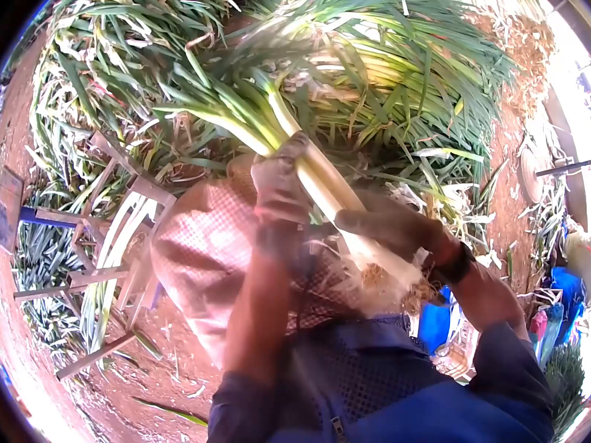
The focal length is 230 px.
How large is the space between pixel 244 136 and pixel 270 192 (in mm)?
126

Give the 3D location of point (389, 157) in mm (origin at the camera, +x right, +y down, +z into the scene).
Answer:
(384, -266, 848)

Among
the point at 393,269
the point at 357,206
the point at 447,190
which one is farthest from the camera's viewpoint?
the point at 447,190

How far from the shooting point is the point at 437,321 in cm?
63.3

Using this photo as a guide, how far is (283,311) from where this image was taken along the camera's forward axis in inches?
10.79

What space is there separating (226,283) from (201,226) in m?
0.11

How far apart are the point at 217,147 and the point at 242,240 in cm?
61.8

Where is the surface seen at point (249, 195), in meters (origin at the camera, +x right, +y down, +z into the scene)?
(-0.075, -0.042, 0.357)

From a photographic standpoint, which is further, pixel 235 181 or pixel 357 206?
pixel 235 181

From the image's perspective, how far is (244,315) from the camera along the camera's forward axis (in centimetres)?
26.1

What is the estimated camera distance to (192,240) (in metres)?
0.38

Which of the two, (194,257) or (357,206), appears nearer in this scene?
(357,206)

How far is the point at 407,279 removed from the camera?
209 millimetres

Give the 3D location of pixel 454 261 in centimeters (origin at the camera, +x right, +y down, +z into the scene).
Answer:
(20.1, 5.0, 23.3)

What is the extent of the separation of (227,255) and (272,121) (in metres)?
0.24

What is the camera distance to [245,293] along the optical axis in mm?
274

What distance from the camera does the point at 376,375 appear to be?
0.18 m

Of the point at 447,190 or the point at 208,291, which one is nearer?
the point at 208,291

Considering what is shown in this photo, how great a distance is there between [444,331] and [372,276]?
2.452 feet

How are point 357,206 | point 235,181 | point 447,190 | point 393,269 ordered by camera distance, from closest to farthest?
point 393,269 → point 357,206 → point 235,181 → point 447,190

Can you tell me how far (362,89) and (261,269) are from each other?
0.68 metres

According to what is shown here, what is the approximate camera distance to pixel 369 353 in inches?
8.16

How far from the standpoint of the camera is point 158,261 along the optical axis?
36.6cm
